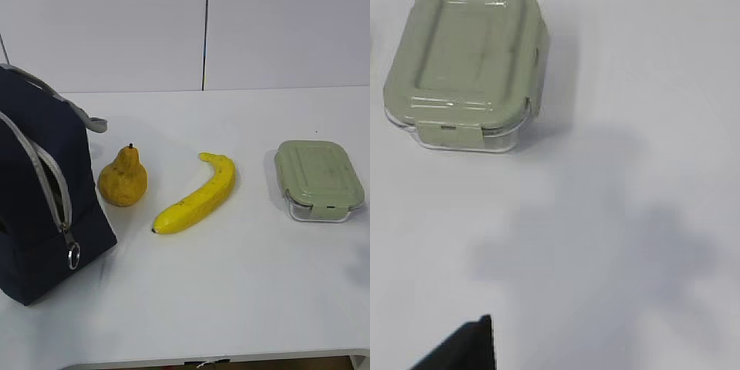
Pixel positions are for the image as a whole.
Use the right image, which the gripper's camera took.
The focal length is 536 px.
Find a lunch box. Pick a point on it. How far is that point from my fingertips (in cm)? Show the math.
Where the fingertips would meet: at (622, 355), depth ≈ 12.1 cm
Lunch box: at (468, 71), depth ≈ 38.8 cm
Forward = object depth − fingertip depth = 38.8 − 12.1 = 26.7 cm
Right of the fingertips ≈ -11.3 cm
Down from the fingertips ≈ -14.8 cm
Total distance = √(forward² + right² + down²) = √(26.7² + (-11.3)² + (-14.8)²) = 32.6 cm
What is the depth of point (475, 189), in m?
0.41
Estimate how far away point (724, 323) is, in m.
0.37
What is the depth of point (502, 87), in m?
0.38
